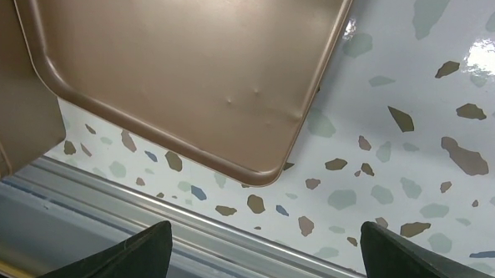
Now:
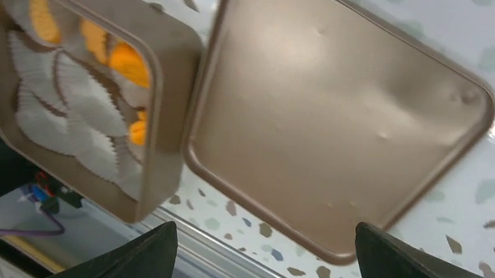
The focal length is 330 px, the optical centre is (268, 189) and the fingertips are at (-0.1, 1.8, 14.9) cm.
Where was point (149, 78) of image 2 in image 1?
out of view
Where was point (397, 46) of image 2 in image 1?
out of view
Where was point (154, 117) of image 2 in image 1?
out of view
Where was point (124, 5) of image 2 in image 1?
out of view
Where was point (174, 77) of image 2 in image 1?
out of view
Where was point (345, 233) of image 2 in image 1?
[261, 139]
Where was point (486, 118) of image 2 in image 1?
out of view
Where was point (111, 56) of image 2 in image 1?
out of view
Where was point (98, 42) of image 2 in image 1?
out of view
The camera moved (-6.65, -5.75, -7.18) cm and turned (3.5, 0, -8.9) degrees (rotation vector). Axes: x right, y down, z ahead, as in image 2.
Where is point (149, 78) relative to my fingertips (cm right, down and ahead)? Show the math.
In image 1: out of view, so can't triangulate
Depth ≈ 21.8 cm
Right of the camera ≈ -8.0 cm
Down from the camera ≈ -7.5 cm
Offset = (right, down, depth) - fingertips = (-8.0, -7.5, 21.8) - (-0.1, 1.8, 14.9) = (-7.9, -9.3, 6.9) cm
Between the fingers? no
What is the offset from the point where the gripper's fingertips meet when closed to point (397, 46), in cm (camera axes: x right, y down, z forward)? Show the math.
In image 1: out of view, so can't triangulate
Depth ≈ 19.3 cm
Right of the camera = (x - centre x) * depth / focal length = (397 - 268) * 19.3 / 330 = 7.5 cm
Down from the camera = (y - centre y) * depth / focal length = (46 - 189) * 19.3 / 330 = -8.4 cm
Offset = (right, down, depth) - fingertips = (7.5, -8.4, 19.3) - (-0.1, 1.8, 14.9) = (7.6, -10.2, 4.4) cm
Between the fingers? no
